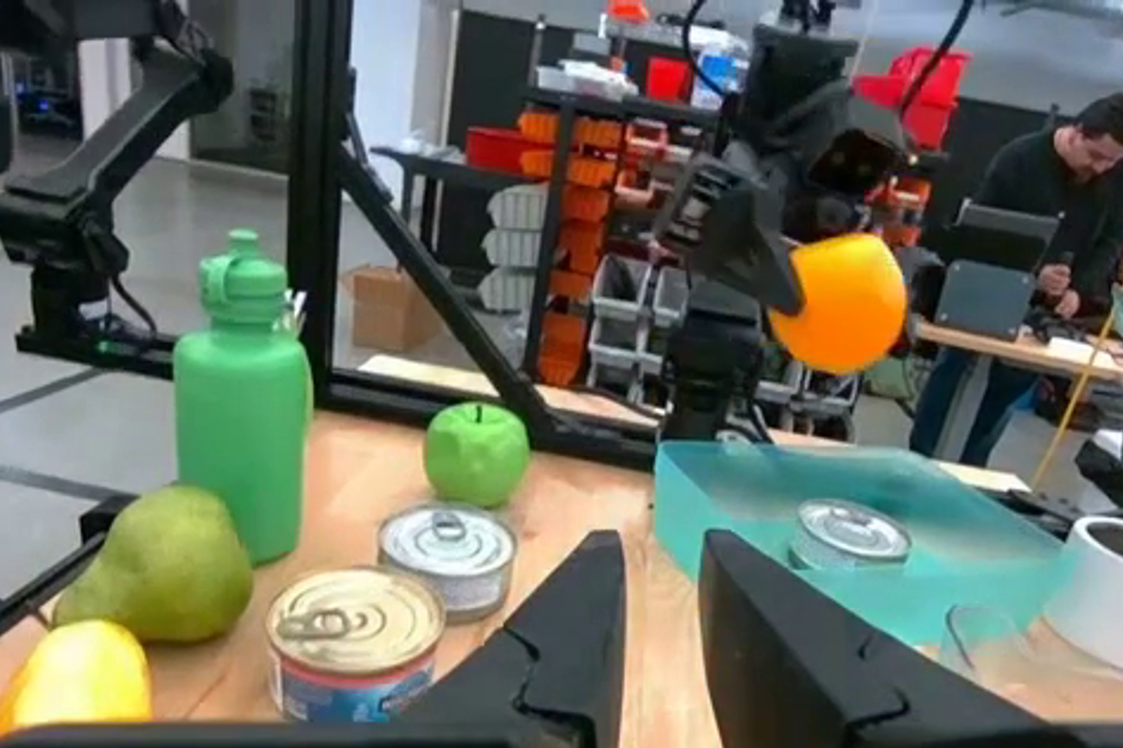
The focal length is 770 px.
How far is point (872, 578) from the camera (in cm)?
46.4
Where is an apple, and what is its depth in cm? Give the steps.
Pixel: (476, 452)
Edge pixels: (423, 444), (526, 463)
Size in the image = sqrt((526 - 423)**2 + (463 - 444)**2) = 105 px
Real size ~ 7.7 cm
Depth = focal length * real size / size in the image = 770 * 7.7 / 105 = 56.5 cm
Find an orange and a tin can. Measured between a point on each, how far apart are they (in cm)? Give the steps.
Orange: pixel (846, 328), depth ~ 39.8 cm
Tin can: pixel (354, 618), depth ~ 37.5 cm
Difference across the image ~ 28.7 cm
Depth difference = 39.8 - 37.5 = 2.3 cm
Straight-line distance = sqrt(difference across the image**2 + depth difference**2) = sqrt(28.7**2 + 2.3**2) = 28.8 cm
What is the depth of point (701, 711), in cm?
41.8
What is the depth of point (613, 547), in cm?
9.9
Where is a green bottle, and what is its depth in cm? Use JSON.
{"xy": [238, 359], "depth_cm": 42.5}
